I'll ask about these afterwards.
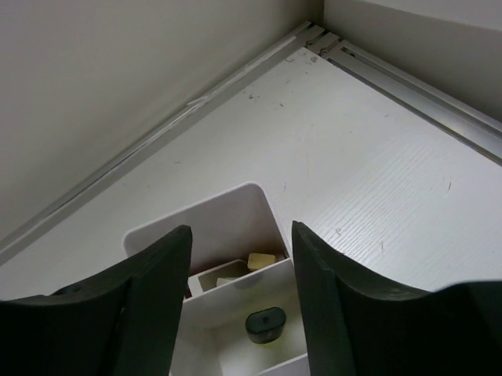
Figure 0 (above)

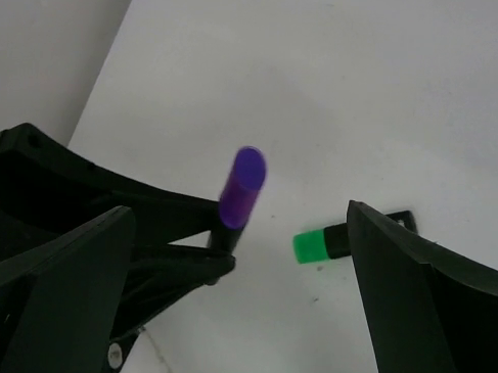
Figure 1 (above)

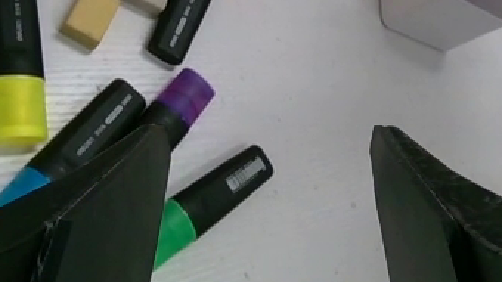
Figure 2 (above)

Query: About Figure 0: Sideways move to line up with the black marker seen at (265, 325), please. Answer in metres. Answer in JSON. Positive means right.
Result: {"right_m": 0.014}
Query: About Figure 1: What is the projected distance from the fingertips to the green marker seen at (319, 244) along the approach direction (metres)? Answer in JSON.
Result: {"value_m": 0.082}
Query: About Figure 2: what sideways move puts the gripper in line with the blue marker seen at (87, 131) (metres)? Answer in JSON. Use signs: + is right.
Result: {"right_m": -0.100}
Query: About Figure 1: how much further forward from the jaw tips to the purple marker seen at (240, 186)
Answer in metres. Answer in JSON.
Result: {"value_m": 0.022}
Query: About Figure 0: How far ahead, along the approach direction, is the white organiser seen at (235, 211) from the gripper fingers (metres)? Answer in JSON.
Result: {"value_m": 0.042}
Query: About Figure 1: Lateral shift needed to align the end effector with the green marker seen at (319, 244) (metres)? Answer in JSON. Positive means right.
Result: {"right_m": 0.060}
